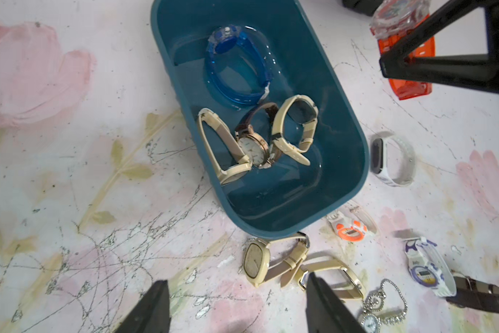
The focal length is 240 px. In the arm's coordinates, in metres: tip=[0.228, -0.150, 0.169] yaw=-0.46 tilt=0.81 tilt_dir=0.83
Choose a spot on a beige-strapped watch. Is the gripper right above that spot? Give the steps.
Beige-strapped watch: pixel (257, 257)
Where the gripper would land: (195, 259)
Error right in the picture ≈ 0.056 m
Error up in the picture ≈ 0.002 m
Picture right, in the arm's axes = (cos(yaw), sin(yaw)) = (cos(-0.46), sin(-0.46)) = (0.896, -0.444)
Picture up, in the arm's axes = (-sin(yaw), cos(yaw)) = (0.444, 0.896)
Move = error right × picture right + error up × picture up = 0.056 × (0.896, -0.444) + 0.002 × (0.444, 0.896) = (0.051, -0.023) m
New position = tip + move = (0.228, -0.150) + (0.051, -0.023) = (0.279, -0.173) m
Distance to move = √(0.051² + (-0.023)²) = 0.056 m
Lined up (within 0.02 m)? 0.056 ≥ 0.02, so no
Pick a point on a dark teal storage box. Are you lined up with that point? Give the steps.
Dark teal storage box: pixel (283, 196)
Where the gripper would land: (195, 259)
Error right in the picture ≈ 0.096 m
Error up in the picture ≈ 0.060 m
Picture right, in the arm's axes = (cos(yaw), sin(yaw)) = (cos(-0.46), sin(-0.46)) = (0.896, -0.444)
Picture up, in the arm's axes = (-sin(yaw), cos(yaw)) = (0.444, 0.896)
Move = error right × picture right + error up × picture up = 0.096 × (0.896, -0.444) + 0.060 × (0.444, 0.896) = (0.113, 0.011) m
New position = tip + move = (0.228, -0.150) + (0.113, 0.011) = (0.341, -0.139) m
Distance to move = √(0.113² + 0.011²) = 0.114 m
Lined up (within 0.02 m)? 0.114 ≥ 0.02, so no
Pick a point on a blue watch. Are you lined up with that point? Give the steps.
Blue watch: pixel (228, 37)
Where the gripper would land: (195, 259)
Error right in the picture ≈ 0.021 m
Error up in the picture ≈ 0.218 m
Picture right, in the arm's axes = (cos(yaw), sin(yaw)) = (cos(-0.46), sin(-0.46)) = (0.896, -0.444)
Picture up, in the arm's axes = (-sin(yaw), cos(yaw)) = (0.444, 0.896)
Move = error right × picture right + error up × picture up = 0.021 × (0.896, -0.444) + 0.218 × (0.444, 0.896) = (0.116, 0.186) m
New position = tip + move = (0.228, -0.150) + (0.116, 0.186) = (0.344, 0.036) m
Distance to move = √(0.116² + 0.186²) = 0.219 m
Lined up (within 0.02 m)? 0.219 ≥ 0.02, so no
